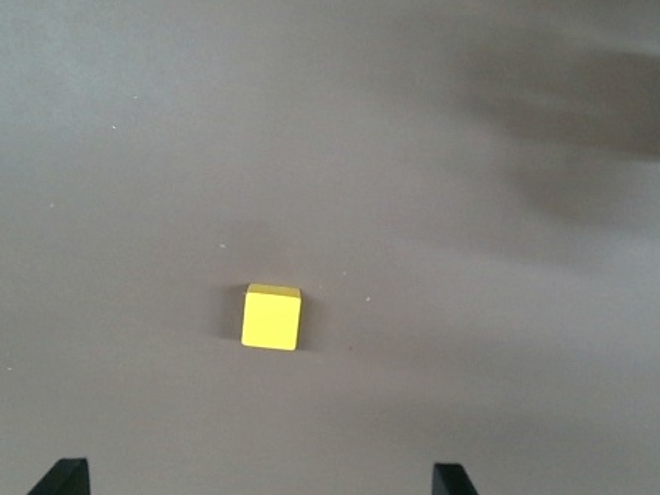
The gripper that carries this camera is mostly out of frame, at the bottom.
[request] Am I, at my fingertips, closer than 80 centimeters to the yellow block? Answer yes or no.
[reply] Yes.
